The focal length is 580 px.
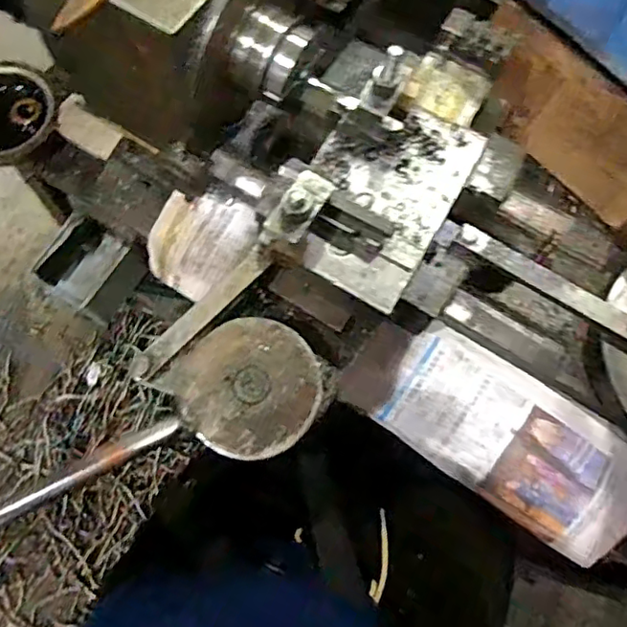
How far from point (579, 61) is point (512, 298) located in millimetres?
246

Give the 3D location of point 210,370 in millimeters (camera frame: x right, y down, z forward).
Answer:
(-78, 39, 440)

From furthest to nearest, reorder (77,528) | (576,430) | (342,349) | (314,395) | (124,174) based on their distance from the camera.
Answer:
1. (77,528)
2. (124,174)
3. (576,430)
4. (342,349)
5. (314,395)

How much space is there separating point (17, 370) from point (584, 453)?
3.758 feet

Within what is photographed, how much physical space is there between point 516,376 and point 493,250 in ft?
0.53

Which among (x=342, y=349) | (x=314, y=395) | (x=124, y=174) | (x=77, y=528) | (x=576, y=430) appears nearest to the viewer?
(x=314, y=395)

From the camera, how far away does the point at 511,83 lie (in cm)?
64.1

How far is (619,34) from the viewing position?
1.669 feet

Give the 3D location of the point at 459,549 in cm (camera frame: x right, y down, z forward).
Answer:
(13.6, 21.9, 61.5)

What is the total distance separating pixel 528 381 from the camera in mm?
602

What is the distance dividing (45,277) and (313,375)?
0.38 metres

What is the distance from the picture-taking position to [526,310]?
54.8 centimetres

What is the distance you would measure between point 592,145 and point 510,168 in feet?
0.48

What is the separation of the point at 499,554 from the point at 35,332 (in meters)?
1.08

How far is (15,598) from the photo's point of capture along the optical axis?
3.879 feet

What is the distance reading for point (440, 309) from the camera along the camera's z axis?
0.50 metres

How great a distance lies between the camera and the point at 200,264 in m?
0.64

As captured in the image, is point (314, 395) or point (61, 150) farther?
point (61, 150)

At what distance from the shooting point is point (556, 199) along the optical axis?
0.71 metres

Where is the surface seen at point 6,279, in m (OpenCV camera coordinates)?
(-0.749, -0.086, 1.358)

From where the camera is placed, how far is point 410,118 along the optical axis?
47.5 cm

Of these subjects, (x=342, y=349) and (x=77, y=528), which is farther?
(x=77, y=528)
